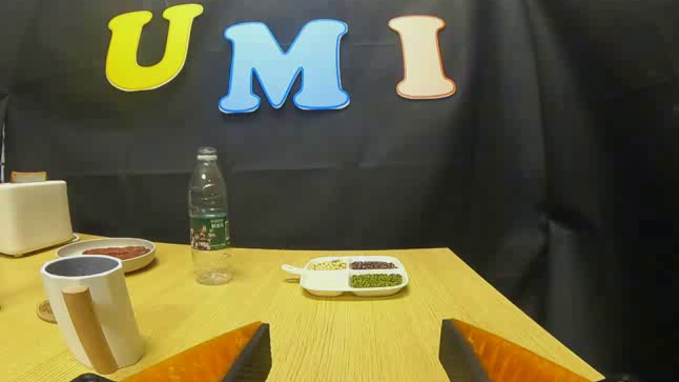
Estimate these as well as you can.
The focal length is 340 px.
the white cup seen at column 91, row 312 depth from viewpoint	212 mm
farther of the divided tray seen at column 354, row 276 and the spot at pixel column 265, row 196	The spot at pixel column 265, row 196
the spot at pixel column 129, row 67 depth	836 mm
